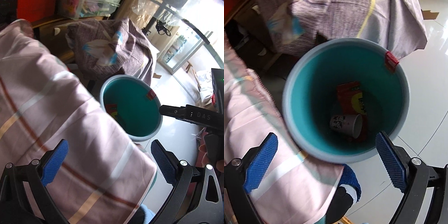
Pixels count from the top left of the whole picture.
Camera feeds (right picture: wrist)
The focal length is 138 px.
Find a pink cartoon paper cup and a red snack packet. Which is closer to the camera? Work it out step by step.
Pink cartoon paper cup: pixel (347, 125), depth ≈ 38.5 cm
Red snack packet: pixel (351, 96), depth ≈ 43.9 cm
Compare the depths: 38.5 < 43.9
Closer to the camera: pink cartoon paper cup
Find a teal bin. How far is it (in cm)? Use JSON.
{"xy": [306, 78], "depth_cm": 31.2}
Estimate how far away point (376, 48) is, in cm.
23.7
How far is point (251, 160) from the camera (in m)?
0.071
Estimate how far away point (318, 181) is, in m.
0.186
